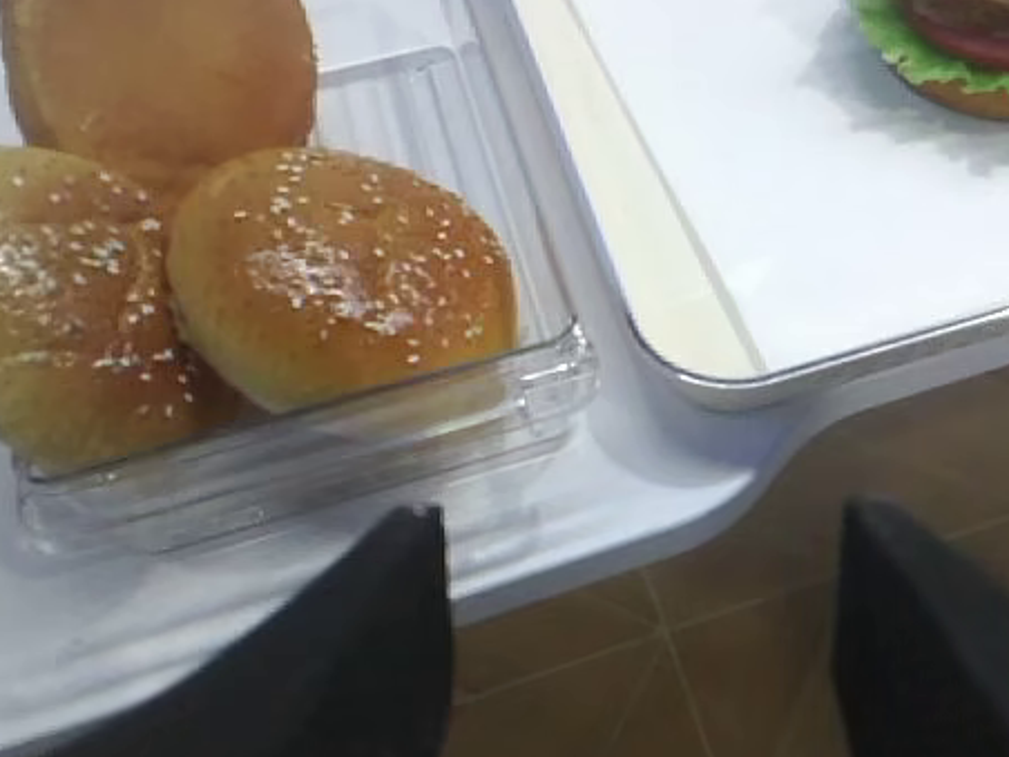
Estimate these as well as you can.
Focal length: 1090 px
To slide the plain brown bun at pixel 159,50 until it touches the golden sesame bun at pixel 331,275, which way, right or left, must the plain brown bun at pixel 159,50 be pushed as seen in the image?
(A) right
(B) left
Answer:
A
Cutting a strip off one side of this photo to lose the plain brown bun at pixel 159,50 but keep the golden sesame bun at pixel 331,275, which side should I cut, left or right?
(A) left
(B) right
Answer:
A
